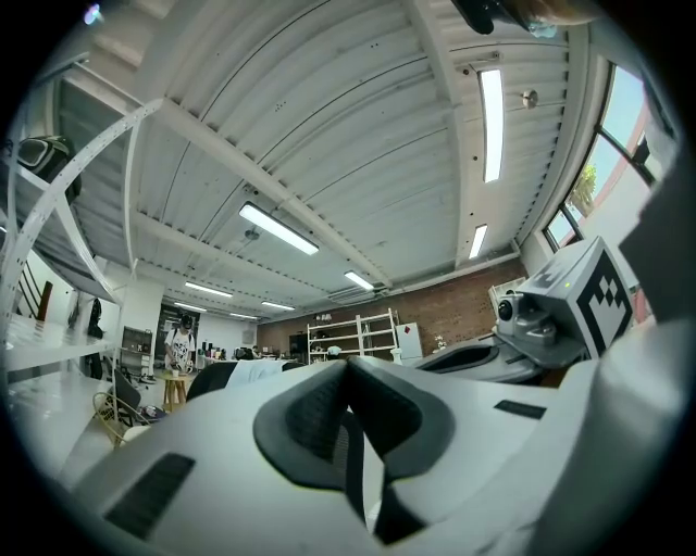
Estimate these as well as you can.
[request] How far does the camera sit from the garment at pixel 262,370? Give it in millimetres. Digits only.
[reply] 366
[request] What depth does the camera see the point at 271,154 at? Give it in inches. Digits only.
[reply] 53.9
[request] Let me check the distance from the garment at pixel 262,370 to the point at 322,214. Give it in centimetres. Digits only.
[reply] 220.1
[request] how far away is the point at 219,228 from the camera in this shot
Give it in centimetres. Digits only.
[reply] 218.5
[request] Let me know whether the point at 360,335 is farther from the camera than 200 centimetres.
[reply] yes
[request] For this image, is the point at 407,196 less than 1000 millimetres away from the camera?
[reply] no
